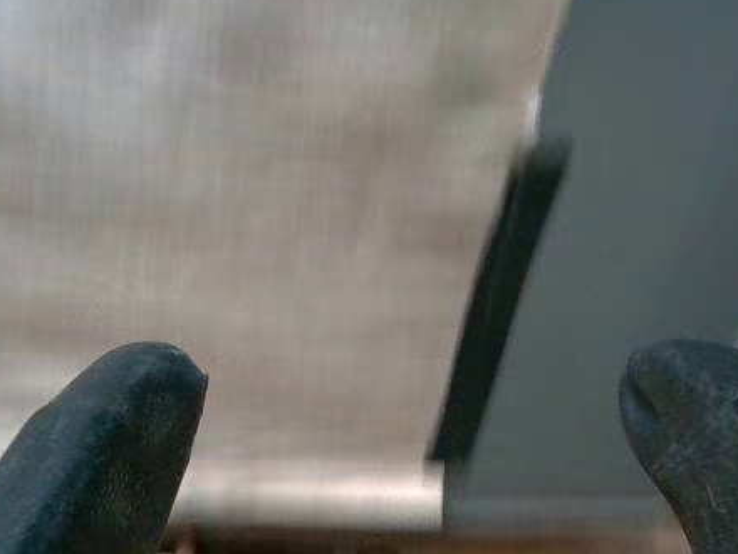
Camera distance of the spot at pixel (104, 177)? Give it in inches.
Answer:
Somewhere near 6.3 inches.
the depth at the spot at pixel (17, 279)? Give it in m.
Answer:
0.174 metres, roughly.
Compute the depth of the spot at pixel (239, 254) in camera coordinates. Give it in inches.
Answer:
It's about 7.0 inches away.
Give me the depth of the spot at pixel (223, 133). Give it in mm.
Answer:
158 millimetres, roughly.
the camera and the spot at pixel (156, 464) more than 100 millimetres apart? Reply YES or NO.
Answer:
NO
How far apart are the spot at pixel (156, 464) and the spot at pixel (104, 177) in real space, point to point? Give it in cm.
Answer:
Roughly 9.8 centimetres.
